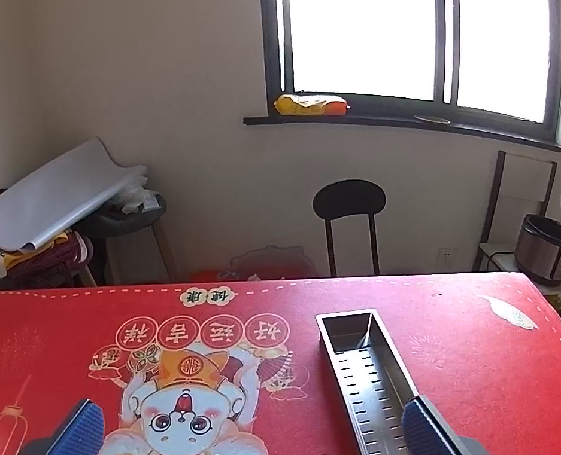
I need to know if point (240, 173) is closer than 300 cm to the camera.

Yes

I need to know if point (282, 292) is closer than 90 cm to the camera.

Yes

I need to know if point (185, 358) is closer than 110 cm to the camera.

Yes

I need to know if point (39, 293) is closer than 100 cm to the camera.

Yes

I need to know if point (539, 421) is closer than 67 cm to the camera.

Yes

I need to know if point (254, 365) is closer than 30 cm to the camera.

No

